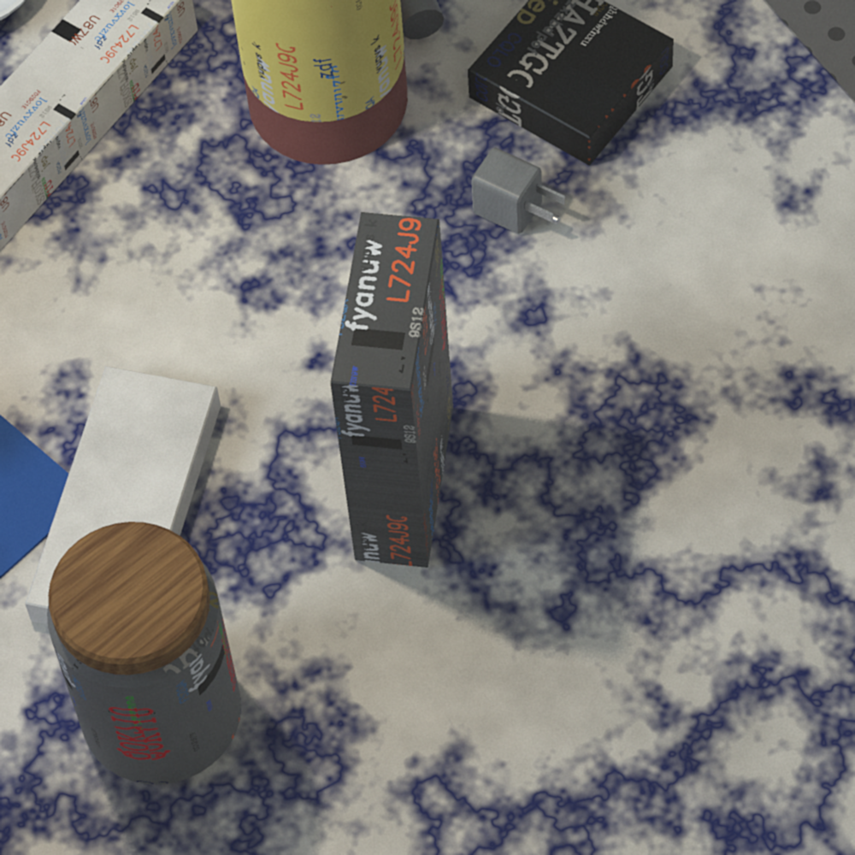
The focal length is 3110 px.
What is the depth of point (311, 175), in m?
1.690
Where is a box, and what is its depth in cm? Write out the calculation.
Location: (571, 72)
Edge pixels: (502, 29), (638, 106)
Span in pixels = √((638 - 502)² + (106 - 29)²) = 156 px
Physical span ≈ 8.6 cm
Distance from the camera = focal length · physical span / span in pixels = 3110 · 8.6 / 156 = 171.4 cm
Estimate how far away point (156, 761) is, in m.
1.485
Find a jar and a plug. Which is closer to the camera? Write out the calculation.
Jar: at (144, 652), depth ≈ 139.9 cm
Plug: at (510, 191), depth ≈ 163.7 cm
Depths: 139.9 < 163.7
Closer: jar
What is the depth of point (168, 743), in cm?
147.0
